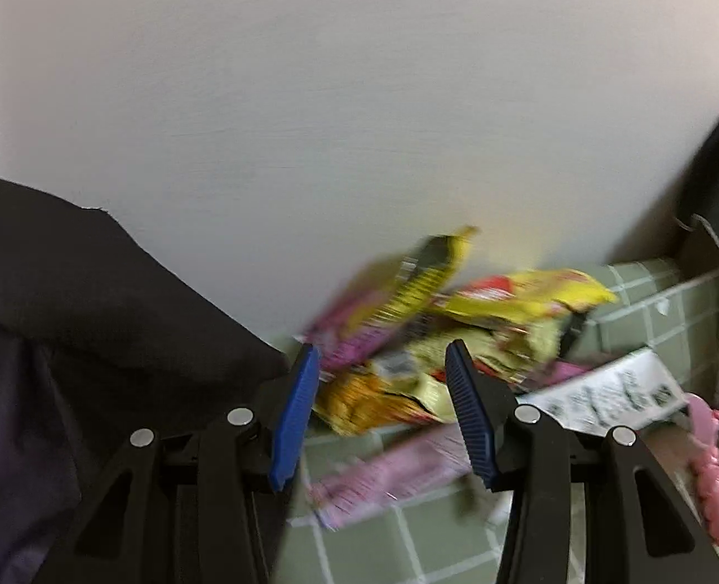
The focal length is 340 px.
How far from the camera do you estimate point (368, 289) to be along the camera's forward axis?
0.705 ft

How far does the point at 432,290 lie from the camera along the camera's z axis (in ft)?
0.537

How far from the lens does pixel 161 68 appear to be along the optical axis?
10.3cm

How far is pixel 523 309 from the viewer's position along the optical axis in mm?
163

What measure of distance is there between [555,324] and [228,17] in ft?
0.754

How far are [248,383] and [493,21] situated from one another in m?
0.226

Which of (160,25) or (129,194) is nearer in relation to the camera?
(160,25)

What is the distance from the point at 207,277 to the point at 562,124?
22.8 centimetres

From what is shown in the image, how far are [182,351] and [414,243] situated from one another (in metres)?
0.140

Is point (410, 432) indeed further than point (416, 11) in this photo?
Yes

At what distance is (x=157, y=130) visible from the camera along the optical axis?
122 mm

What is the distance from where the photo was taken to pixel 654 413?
0.451 ft

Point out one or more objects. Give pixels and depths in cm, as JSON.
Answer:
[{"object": "snack wrappers", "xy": [439, 336], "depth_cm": 17.6}]

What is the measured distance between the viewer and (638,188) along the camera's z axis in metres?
0.204

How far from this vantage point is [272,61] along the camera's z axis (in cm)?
11.4

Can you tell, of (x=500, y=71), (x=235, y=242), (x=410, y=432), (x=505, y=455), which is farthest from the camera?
(x=410, y=432)

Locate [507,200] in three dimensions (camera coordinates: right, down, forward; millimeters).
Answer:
(91, -56, 189)

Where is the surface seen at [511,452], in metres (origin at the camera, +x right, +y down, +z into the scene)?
(0.036, 0.039, 0.070)
